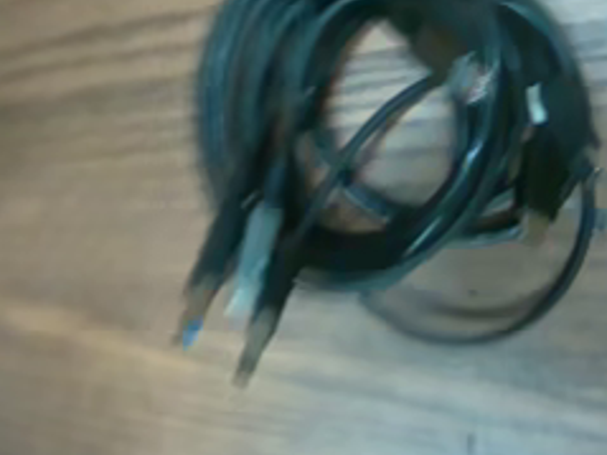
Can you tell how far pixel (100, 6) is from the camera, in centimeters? 28.2 centimeters
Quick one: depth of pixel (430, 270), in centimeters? 25.4 centimeters
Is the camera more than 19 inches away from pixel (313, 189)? no
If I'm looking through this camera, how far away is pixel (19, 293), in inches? 12.1 inches
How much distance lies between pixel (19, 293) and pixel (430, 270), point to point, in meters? 0.153 meters
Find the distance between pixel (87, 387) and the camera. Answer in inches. 11.9 inches
